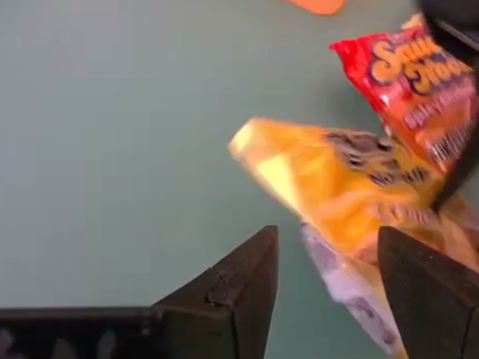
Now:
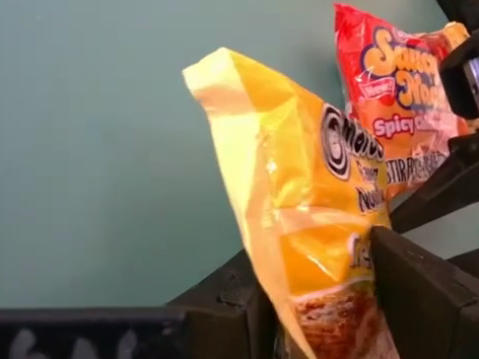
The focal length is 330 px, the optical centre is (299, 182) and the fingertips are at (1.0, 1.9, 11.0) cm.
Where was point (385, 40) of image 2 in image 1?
[383, 49]
